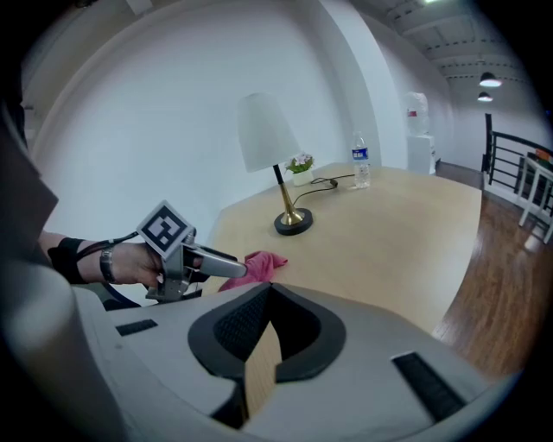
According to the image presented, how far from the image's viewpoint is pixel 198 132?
0.713 meters

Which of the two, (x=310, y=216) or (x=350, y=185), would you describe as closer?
(x=310, y=216)

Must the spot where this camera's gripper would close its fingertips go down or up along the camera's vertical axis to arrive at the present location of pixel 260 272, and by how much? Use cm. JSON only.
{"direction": "down", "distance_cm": 6.7}

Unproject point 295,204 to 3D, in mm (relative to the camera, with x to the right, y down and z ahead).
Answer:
(91, -62, 571)

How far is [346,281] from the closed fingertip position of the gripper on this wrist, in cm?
18.1

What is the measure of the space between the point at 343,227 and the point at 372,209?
5.16 inches

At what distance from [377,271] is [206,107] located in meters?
1.170

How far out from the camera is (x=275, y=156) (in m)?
0.273

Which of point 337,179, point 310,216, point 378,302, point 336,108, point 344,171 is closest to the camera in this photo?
point 378,302

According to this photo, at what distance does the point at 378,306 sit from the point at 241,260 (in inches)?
13.04

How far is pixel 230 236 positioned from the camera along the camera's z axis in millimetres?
500

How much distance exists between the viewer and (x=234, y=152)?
0.832 meters

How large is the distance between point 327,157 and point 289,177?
0.393m

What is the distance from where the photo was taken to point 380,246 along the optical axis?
0.776 feet

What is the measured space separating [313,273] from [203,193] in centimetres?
90.6

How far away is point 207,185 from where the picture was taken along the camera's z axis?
85.8 centimetres

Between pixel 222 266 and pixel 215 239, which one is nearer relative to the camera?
pixel 222 266

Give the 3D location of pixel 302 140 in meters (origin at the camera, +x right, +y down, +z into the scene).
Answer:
(0.222, -0.614, 0.924)

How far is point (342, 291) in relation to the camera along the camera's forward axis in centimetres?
19.4

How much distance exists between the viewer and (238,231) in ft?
1.698

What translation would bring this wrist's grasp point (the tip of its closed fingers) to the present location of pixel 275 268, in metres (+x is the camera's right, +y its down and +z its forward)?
(0.008, 0.066, 0.187)

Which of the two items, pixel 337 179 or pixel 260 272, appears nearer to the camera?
pixel 260 272

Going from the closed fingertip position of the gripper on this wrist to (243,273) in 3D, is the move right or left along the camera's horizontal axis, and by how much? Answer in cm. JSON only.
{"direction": "left", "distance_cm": 5.3}

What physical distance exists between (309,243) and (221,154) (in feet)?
2.746

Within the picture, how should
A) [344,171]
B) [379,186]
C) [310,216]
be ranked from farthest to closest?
[344,171], [379,186], [310,216]

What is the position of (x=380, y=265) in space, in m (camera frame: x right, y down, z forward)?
(0.204, 0.091, 0.201)

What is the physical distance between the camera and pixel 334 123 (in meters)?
0.931
